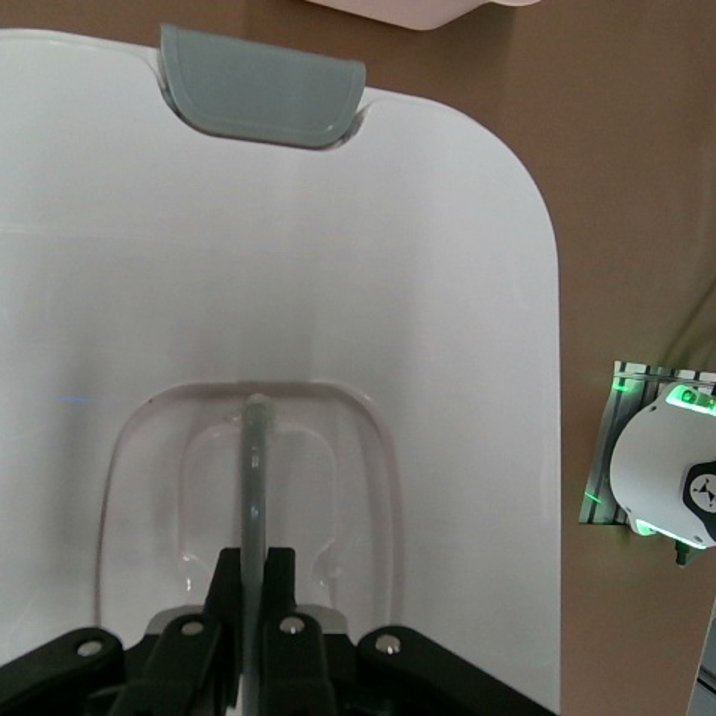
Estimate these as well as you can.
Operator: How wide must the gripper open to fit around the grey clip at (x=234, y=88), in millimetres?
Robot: I'd estimate 29 mm.
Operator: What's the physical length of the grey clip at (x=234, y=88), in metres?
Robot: Around 0.06 m long.
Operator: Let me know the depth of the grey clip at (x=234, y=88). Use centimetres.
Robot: About 18 cm from the camera.
